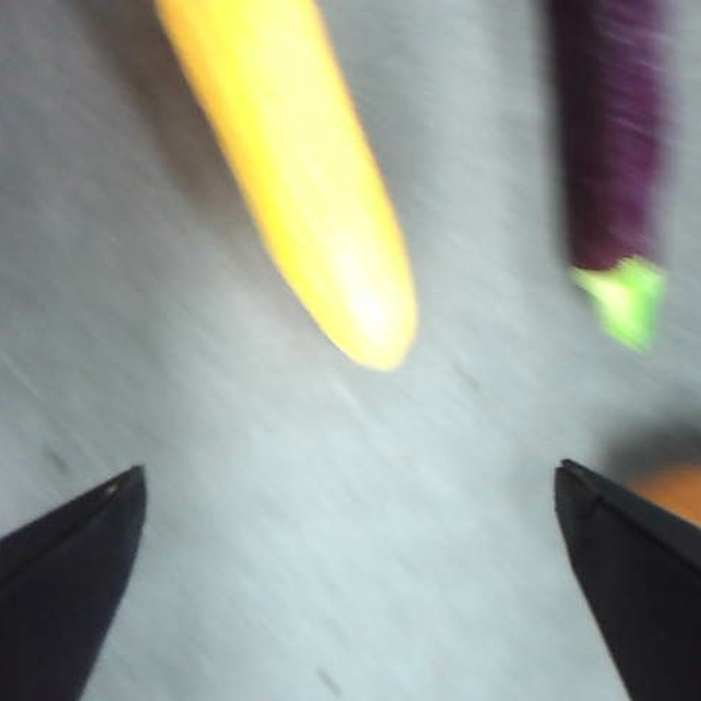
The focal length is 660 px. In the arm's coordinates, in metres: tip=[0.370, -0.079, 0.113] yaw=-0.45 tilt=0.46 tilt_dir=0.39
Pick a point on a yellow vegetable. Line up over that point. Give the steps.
Yellow vegetable: pixel (256, 57)
Where the gripper would land: (259, 422)
Error right in the image: about -0.007 m
Error up in the image: about 0.110 m
Image right, in the arm's axes = (cos(yaw), sin(yaw)) = (cos(-0.45), sin(-0.45)) = (0.900, -0.435)
Image up, in the arm's axes = (-sin(yaw), cos(yaw)) = (0.435, 0.900)
Move = error right * image right + error up * image up = -0.007 * (0.900, -0.435) + 0.110 * (0.435, 0.900) = (0.042, 0.102) m
Target = tip + move = (0.370, -0.079) + (0.042, 0.102) = (0.412, 0.023) m
Distance to move = sqrt(0.042^2 + 0.102^2) = 0.110 m
Lined up to begin with (within 0.02 m)? 0.110 >= 0.02, so no
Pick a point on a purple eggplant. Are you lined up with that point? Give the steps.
Purple eggplant: pixel (609, 43)
Where the gripper would land: (259, 422)
Error right in the image: about 0.119 m
Error up in the image: about 0.133 m
Image right, in the arm's axes = (cos(yaw), sin(yaw)) = (cos(-0.45), sin(-0.45)) = (0.900, -0.435)
Image up, in the arm's axes = (-sin(yaw), cos(yaw)) = (0.435, 0.900)
Move = error right * image right + error up * image up = 0.119 * (0.900, -0.435) + 0.133 * (0.435, 0.900) = (0.165, 0.068) m
Target = tip + move = (0.370, -0.079) + (0.165, 0.068) = (0.535, -0.011) m
Distance to move = sqrt(0.165^2 + 0.068^2) = 0.178 m
Lined up (within 0.02 m)? 0.178 >= 0.02, so no
